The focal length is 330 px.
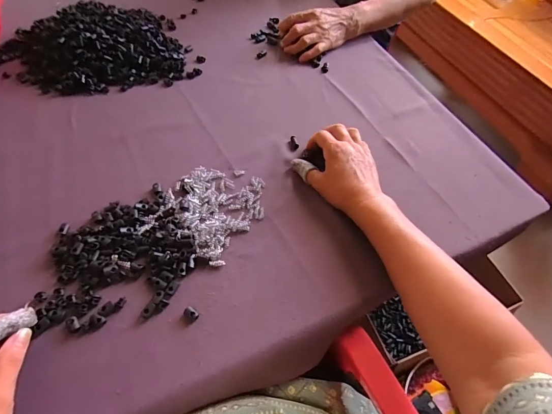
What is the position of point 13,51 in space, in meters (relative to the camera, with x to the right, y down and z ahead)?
(-0.481, -0.285, 0.618)

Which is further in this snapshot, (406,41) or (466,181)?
(406,41)

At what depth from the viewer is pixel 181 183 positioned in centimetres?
45.3

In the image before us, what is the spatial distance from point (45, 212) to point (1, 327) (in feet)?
0.54

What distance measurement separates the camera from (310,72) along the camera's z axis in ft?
2.06

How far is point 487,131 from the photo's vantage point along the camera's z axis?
135.2cm

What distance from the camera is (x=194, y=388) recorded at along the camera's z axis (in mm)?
324

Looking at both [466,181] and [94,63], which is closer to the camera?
[466,181]

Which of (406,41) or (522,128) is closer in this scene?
(522,128)

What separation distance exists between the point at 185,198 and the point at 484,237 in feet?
1.31

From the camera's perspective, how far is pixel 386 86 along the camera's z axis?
2.003 ft

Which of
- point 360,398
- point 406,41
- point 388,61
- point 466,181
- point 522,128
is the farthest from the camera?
point 406,41

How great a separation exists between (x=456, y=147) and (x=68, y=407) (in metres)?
0.59

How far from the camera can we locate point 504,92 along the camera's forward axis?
1224 millimetres

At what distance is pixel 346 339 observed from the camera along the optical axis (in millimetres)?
388

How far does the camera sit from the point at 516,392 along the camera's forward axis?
0.756ft

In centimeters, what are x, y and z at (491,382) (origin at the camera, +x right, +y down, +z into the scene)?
(16.8, 13.7, 25.7)

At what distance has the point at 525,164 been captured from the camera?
46.05 inches

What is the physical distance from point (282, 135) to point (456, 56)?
125.5 cm

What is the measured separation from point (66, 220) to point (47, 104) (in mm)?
256

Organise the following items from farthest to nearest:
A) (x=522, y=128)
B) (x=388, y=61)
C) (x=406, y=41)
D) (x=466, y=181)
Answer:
1. (x=406, y=41)
2. (x=522, y=128)
3. (x=388, y=61)
4. (x=466, y=181)

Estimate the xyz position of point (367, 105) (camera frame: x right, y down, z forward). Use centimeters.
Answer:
(15.9, -17.5, 57.3)

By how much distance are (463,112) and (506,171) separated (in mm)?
1116
